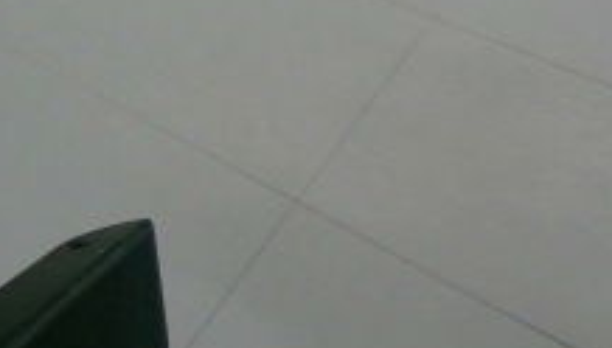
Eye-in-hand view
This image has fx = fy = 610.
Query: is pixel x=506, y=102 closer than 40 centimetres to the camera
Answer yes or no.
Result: yes
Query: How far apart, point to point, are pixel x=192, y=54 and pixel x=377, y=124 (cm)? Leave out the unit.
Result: 8.3
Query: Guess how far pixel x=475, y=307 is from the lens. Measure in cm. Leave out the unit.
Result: 17.6
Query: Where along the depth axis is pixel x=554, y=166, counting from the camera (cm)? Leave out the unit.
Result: 19.2
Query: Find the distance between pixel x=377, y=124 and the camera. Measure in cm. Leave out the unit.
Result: 21.6
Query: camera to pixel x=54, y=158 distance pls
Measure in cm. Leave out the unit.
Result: 24.1
